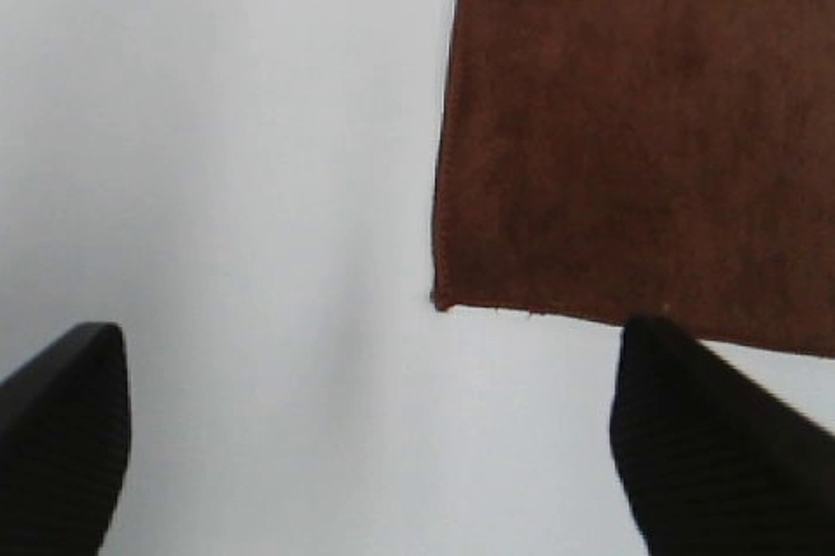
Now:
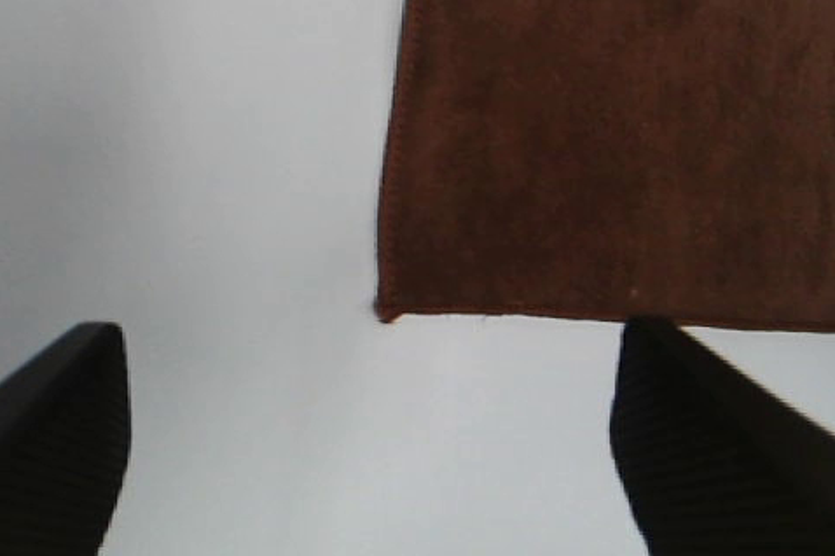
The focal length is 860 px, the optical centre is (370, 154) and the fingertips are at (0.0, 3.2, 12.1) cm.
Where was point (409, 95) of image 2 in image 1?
[456, 120]
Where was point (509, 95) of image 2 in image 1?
[542, 125]
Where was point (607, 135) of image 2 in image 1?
[631, 165]
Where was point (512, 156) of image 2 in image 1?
[548, 177]
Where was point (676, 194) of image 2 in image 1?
[700, 222]
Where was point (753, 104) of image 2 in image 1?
[766, 147]
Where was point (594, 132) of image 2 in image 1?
[620, 161]
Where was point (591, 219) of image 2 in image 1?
[621, 237]
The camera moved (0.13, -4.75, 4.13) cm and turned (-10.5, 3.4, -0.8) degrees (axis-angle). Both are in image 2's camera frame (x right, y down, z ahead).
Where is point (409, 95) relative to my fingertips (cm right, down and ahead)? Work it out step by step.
In image 1: (456, 120)
Lens distortion: small
With the camera's turn undone = (456, 120) rotated by (10.5, -3.4, 0.8) degrees = (408, -39)
Parallax in y = -39 − 95 = -134 px
Pixels from centre = -39 − 154 = -193 px
Depth = (focal length × move down − pixels from centre × move ahead) ÷ parallax = (860 × (-4.75) − (-193) × 4.13) ÷ (-134) = (-4085 − (-797.09)) ÷ (-134) = -3287.91 ÷ (-134) = 24.5 cm
Right of the camera = (x − centre x) × depth ÷ focal length = (409 − 370) × 24.5 ÷ 860 = 1.1 cm
Down from the camera = (y − centre y) × depth ÷ focal length = (95 − 154) × 24.5 ÷ 860 = -1.7 cm
Offset = (right, down, depth) − fingertips = (1.1, -1.7, 24.5) − (0.0, 3.2, 12.1) = (1.1, -4.9, 12.4) cm
Between the fingers? no
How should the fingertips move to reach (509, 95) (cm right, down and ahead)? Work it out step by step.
In image 1: (542, 125)
Lens distortion: small
With the camera's turn undone = (542, 125) rotated by (10.5, -3.4, 0.8) degrees = (494, -32)
Parallax in y = -32 − 95 = -127 px
Pixels from centre = -32 − 154 = -186 px
Depth = (focal length × move down − pixels from centre × move ahead) ÷ parallax = (860 × (-4.75) − (-186) × 4.13) ÷ (-127) = (-4085 − (-768.18)) ÷ (-127) = -3316.82 ÷ (-127) = 26.1 cm
Right of the camera = (x − centre x) × depth ÷ focal length = (509 − 370) × 26.1 ÷ 860 = 4.2 cm
Down from the camera = (y − centre y) × depth ÷ focal length = (95 − 154) × 26.1 ÷ 860 = -1.8 cm
Offset = (right, down, depth) − fingertips = (4.2, -1.8, 26.1) − (0.0, 3.2, 12.1) = (4.2, -5.0, 14.0) cm
Between the fingers? no
